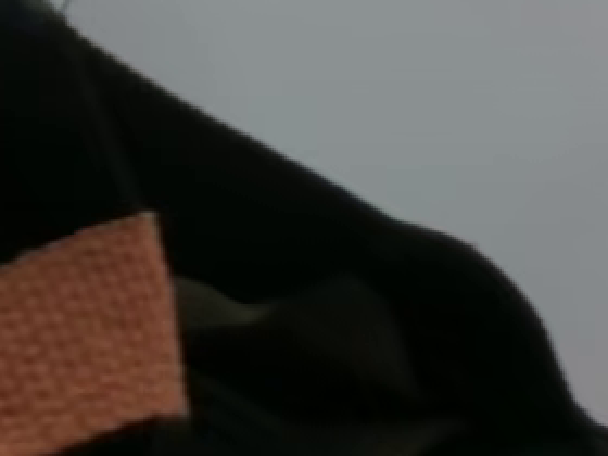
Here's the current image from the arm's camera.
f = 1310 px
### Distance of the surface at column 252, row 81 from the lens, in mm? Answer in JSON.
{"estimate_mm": 608}

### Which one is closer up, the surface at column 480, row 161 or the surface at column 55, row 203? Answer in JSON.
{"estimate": "surface at column 55, row 203"}

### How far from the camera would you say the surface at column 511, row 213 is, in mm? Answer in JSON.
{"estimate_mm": 558}

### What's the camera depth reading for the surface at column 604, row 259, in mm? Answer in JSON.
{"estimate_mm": 544}

